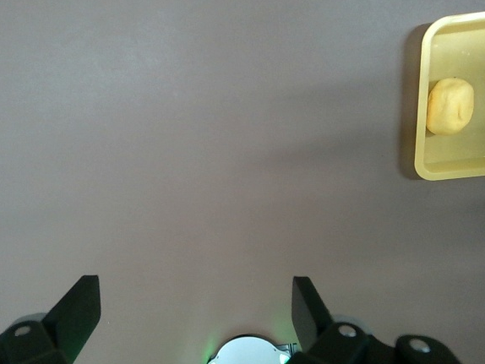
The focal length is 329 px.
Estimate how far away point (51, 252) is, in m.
0.67
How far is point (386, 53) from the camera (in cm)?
53.1
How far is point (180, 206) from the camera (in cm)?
62.4
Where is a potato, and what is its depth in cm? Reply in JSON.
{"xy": [450, 107], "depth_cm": 51.5}
